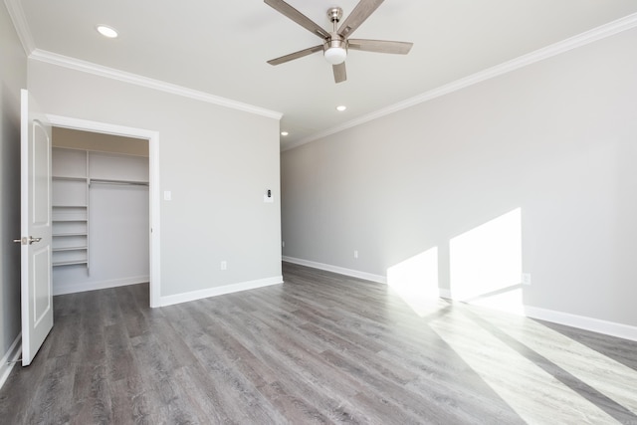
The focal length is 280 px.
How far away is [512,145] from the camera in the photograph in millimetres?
3100

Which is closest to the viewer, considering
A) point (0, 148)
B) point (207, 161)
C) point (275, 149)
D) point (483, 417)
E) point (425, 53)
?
point (483, 417)

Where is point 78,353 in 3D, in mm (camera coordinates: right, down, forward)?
(-1922, 1130, 2275)

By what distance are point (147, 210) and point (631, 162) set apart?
5955 millimetres

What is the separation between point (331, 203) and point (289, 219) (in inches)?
59.3

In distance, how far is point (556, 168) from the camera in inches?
111

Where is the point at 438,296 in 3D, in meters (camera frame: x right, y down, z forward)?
(1.59, 1.11, 3.77)

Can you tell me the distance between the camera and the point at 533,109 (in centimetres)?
295

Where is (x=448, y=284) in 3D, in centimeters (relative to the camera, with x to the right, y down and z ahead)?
(167, 92, 367)

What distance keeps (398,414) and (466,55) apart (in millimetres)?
3232

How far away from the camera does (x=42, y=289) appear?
2.41 metres

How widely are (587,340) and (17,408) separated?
4.08 meters

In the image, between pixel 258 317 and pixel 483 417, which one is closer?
pixel 483 417

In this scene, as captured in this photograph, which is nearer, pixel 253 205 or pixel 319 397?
pixel 319 397

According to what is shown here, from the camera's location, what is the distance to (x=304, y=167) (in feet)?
20.0

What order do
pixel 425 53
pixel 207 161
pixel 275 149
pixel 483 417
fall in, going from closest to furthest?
pixel 483 417 < pixel 425 53 < pixel 207 161 < pixel 275 149

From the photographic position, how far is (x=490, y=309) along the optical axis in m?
3.25

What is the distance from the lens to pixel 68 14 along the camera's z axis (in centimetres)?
228

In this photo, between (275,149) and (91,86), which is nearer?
(91,86)

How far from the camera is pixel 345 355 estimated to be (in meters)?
2.22

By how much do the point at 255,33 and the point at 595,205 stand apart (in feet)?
11.3

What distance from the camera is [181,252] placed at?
362cm

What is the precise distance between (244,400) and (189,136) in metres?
3.15
